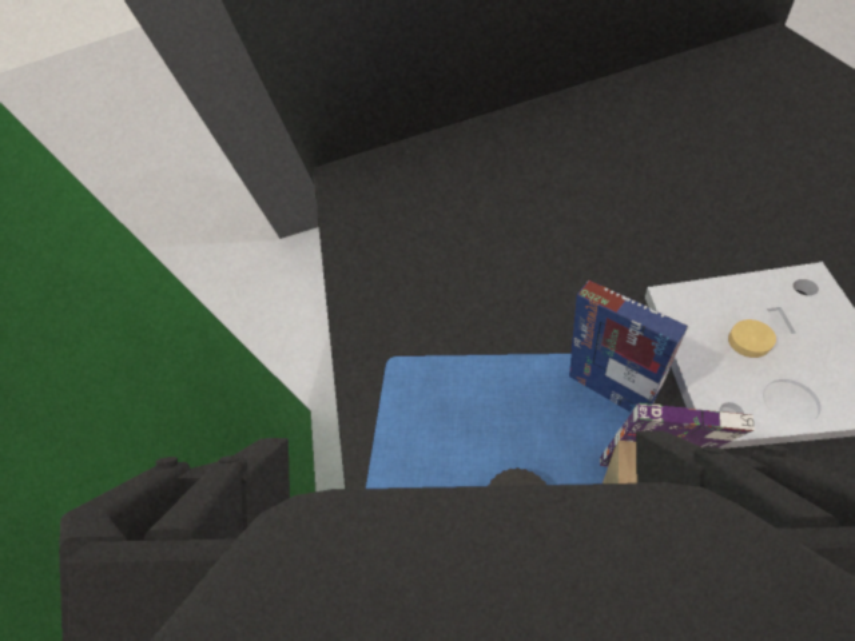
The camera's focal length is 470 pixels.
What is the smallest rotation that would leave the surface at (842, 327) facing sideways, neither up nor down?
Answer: 90°.
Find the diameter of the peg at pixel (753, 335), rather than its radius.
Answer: 3.6 cm.
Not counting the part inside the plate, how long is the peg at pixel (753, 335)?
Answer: 1.1 cm.
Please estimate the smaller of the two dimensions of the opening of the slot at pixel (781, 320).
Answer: 1.3 cm.
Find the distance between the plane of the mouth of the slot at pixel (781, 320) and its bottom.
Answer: 0.6 cm.
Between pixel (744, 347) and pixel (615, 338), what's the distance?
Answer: 15.4 cm.
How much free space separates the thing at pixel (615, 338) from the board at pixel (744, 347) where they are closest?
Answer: 3.0 cm.
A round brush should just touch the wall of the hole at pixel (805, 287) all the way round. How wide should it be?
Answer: 2.2 cm.
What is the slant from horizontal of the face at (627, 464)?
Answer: 0°.
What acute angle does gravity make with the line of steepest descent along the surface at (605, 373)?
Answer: 0°.
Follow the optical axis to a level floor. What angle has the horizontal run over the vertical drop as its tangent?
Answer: 36°.
